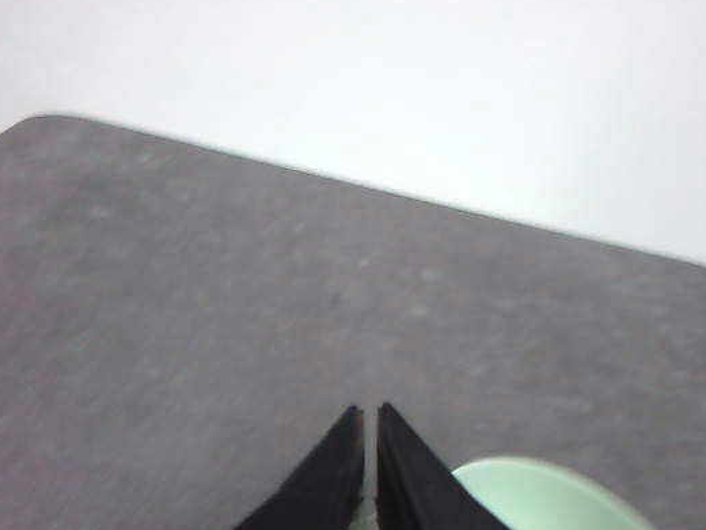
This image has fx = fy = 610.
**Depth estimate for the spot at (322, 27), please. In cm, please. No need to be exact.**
Approx. 66 centimetres

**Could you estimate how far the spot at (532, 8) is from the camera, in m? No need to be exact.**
Approx. 0.65 metres

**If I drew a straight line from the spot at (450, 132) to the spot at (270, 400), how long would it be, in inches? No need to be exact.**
Approx. 17 inches

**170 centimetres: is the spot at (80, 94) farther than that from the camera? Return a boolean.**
False

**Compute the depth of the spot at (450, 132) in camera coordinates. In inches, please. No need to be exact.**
Approx. 28 inches

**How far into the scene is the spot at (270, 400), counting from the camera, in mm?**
Approx. 390 millimetres

